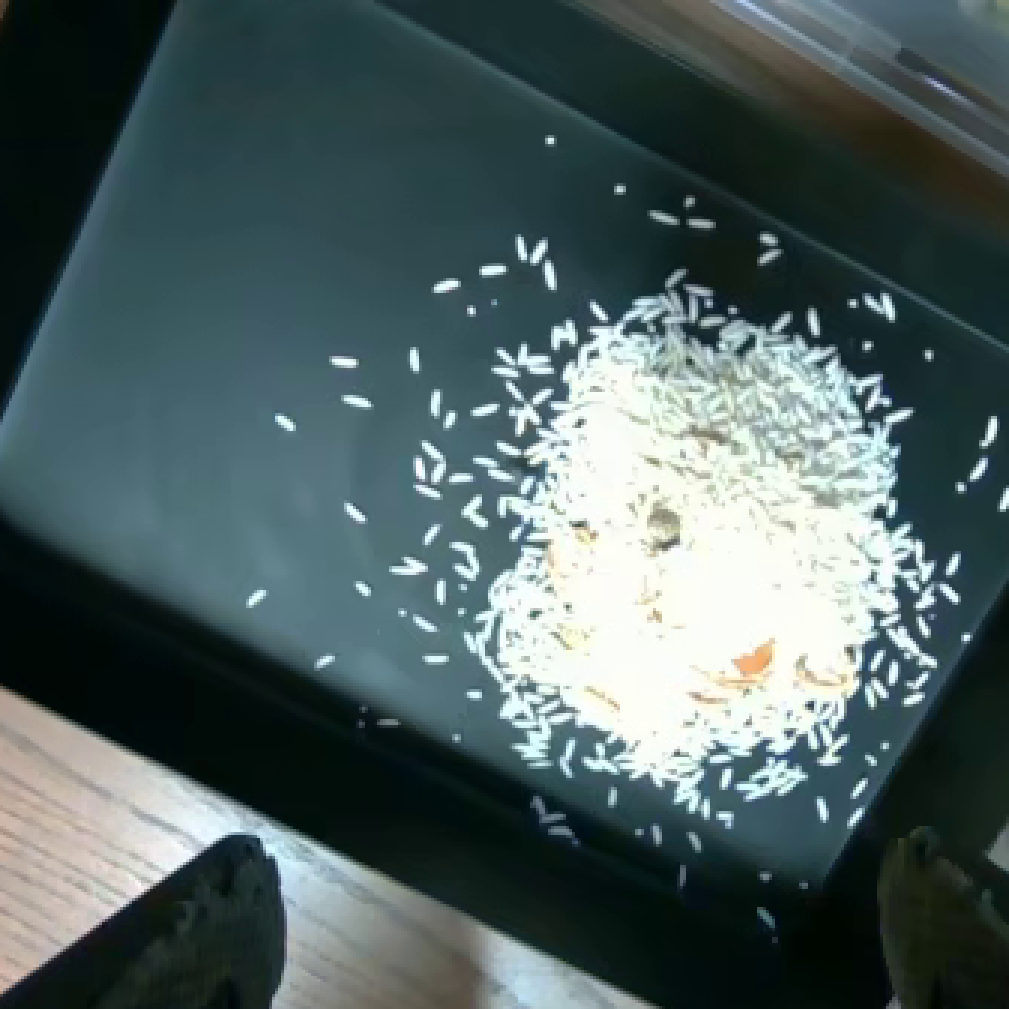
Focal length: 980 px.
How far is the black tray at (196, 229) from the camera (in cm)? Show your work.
Actual size ≈ 18.9 cm
Edge pixels: (321, 837), (695, 77)
Size in the image = √((695 - 321)² + (837 - 77)²) = 847 px
Depth = focal length × actual size / size in the image = 980 × 18.9 / 847 = 21.9 cm
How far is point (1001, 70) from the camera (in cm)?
21.8
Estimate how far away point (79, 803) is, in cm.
26.7
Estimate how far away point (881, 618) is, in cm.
25.0
